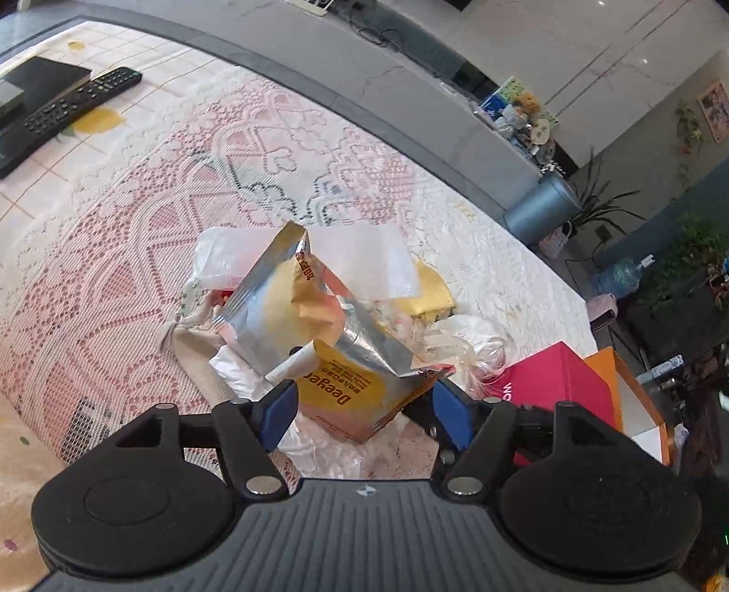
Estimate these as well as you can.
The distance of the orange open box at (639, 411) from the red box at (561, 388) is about three hundred fifty-six millimetres.
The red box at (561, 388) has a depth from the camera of two hundred sixteen millimetres.
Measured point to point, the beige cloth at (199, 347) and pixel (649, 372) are three thousand six hundred forty-four millimetres apart.
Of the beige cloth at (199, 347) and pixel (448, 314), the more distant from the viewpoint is pixel (448, 314).
